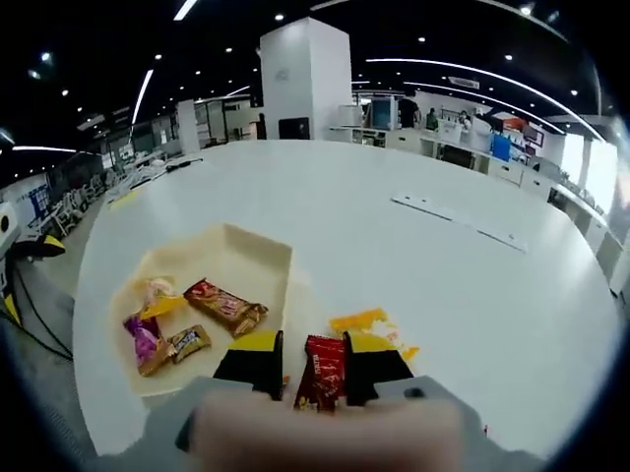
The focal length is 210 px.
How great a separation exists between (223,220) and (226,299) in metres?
0.200

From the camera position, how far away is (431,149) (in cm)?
218.9

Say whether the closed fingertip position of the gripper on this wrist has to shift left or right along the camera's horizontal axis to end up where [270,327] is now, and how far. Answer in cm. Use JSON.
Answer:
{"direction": "left", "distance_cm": 4.6}

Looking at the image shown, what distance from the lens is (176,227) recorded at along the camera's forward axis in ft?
1.077

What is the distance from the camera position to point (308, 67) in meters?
2.026

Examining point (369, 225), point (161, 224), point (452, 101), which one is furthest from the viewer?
point (452, 101)

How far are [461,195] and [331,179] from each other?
1.083 ft

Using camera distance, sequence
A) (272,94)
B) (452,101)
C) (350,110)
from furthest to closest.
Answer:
1. (452,101)
2. (272,94)
3. (350,110)

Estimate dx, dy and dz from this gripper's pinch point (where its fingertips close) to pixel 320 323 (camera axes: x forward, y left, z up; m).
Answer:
(0.042, 0.005, -0.016)

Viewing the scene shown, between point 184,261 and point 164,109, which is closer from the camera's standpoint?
point 184,261

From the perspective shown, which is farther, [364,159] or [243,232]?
[364,159]

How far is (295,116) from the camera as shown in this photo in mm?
2572

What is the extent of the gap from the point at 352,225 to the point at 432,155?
275.9 centimetres

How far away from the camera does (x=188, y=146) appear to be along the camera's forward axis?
5014 millimetres

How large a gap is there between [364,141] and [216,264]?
303.7 cm

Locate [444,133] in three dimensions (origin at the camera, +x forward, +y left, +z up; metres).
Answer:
(1.576, -1.319, 1.079)

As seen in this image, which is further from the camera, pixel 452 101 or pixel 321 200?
pixel 452 101

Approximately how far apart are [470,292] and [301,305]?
7.28 inches

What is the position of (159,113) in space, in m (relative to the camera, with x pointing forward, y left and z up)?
(4.103, 4.628, 3.846)

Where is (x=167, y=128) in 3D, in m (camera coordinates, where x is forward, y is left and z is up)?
(4.513, 4.441, 3.438)

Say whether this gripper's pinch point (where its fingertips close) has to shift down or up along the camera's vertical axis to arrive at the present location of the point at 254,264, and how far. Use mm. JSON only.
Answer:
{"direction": "up", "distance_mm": 29}

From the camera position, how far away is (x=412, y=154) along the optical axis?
0.793 meters

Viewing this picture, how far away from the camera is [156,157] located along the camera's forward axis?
12.326 feet

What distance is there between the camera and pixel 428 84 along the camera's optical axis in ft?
13.786

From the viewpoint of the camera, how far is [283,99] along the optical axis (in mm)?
2528

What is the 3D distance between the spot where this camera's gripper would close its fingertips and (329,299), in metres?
0.064

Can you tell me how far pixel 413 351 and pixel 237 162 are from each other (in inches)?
32.43
